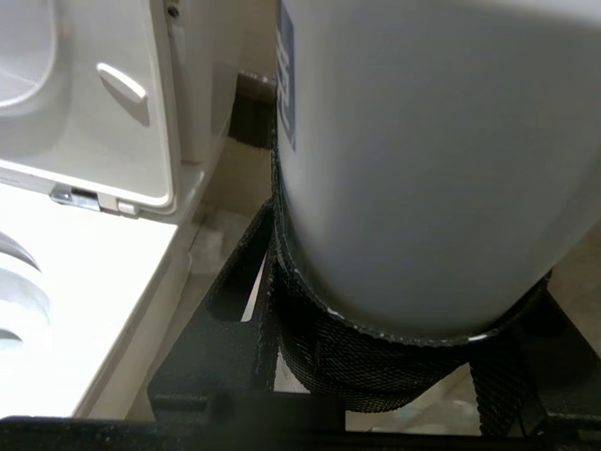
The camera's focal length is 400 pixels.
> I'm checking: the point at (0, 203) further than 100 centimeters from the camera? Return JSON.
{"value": false}
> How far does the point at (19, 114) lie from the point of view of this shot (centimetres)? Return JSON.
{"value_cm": 41.9}
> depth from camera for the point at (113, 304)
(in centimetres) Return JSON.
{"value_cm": 45.0}
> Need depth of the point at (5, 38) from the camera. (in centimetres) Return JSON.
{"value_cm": 37.7}
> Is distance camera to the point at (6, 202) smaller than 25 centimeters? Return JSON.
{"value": false}
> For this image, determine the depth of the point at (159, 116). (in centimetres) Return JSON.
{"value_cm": 38.4}
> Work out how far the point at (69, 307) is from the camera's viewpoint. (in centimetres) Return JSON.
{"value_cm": 44.0}
